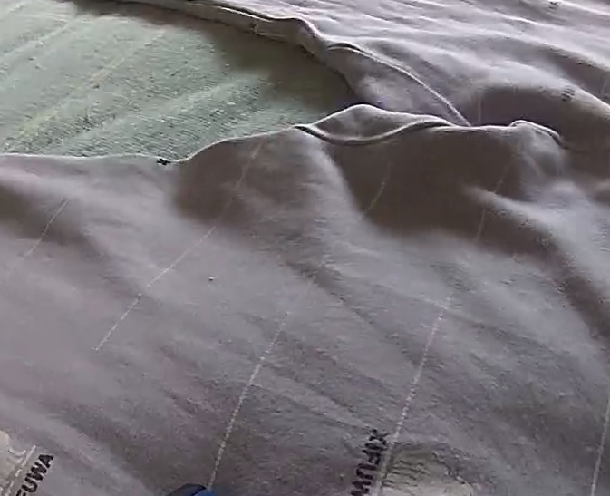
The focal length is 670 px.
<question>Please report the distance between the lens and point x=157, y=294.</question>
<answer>18.8 cm.</answer>
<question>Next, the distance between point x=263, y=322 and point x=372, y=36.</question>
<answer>14.3 cm.</answer>
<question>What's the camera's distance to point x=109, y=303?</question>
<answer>18.8 cm.</answer>
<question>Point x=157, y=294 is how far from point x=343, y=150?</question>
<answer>7.1 cm.</answer>
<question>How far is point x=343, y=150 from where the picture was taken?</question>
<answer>20.7 cm.</answer>
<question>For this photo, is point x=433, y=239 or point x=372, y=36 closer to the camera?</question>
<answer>Point x=433, y=239.</answer>
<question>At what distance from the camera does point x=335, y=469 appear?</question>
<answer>14.1 cm.</answer>
